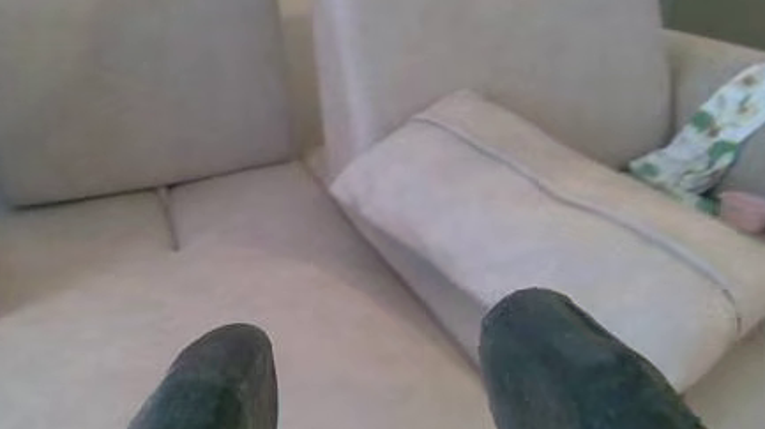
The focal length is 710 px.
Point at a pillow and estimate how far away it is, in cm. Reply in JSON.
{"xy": [506, 209], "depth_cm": 86.1}
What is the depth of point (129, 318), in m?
0.930
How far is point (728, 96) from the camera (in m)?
1.127
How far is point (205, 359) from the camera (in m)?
0.083
